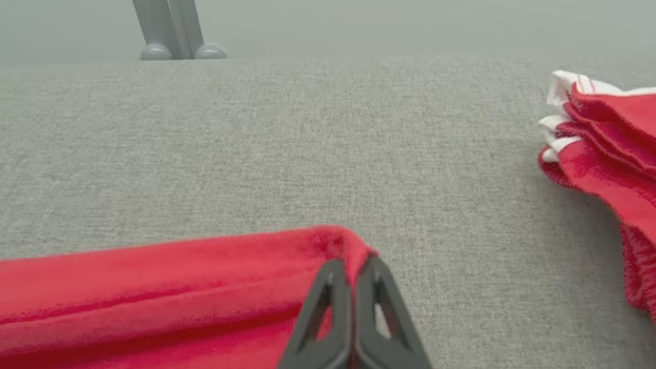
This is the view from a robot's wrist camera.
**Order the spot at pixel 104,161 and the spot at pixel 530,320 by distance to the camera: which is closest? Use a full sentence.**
Comparing the spot at pixel 104,161 and the spot at pixel 530,320, the smaller distance from the camera belongs to the spot at pixel 530,320.

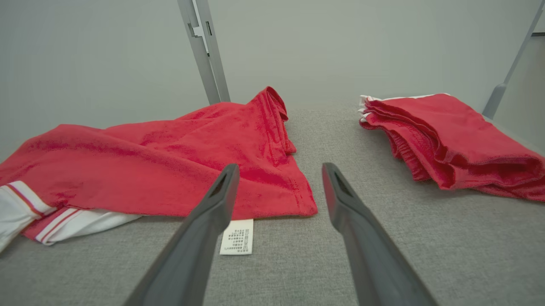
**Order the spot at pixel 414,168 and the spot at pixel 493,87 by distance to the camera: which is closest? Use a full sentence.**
Comparing the spot at pixel 414,168 and the spot at pixel 493,87, the smaller distance from the camera belongs to the spot at pixel 414,168.

